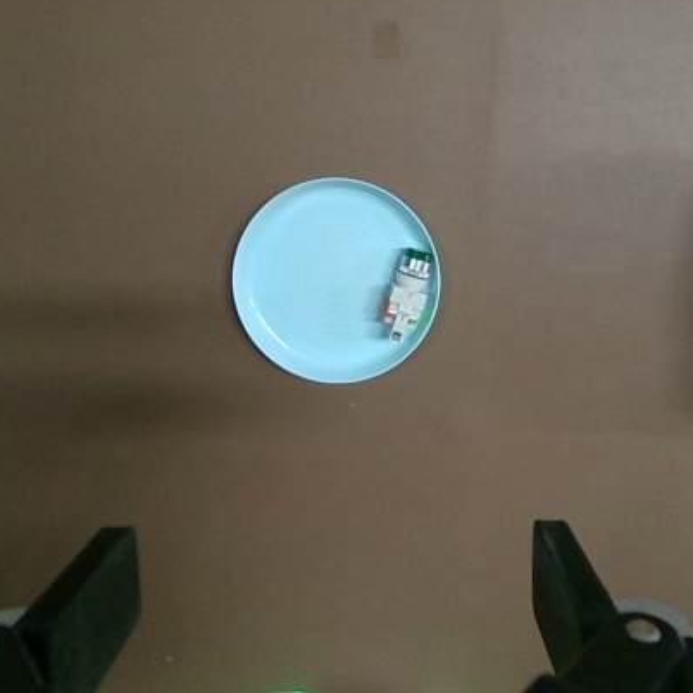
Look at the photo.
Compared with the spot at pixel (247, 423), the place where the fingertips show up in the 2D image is lower.
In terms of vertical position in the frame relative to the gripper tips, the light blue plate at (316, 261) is further up.
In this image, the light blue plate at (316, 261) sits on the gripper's left.
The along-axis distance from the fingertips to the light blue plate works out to 440 mm.
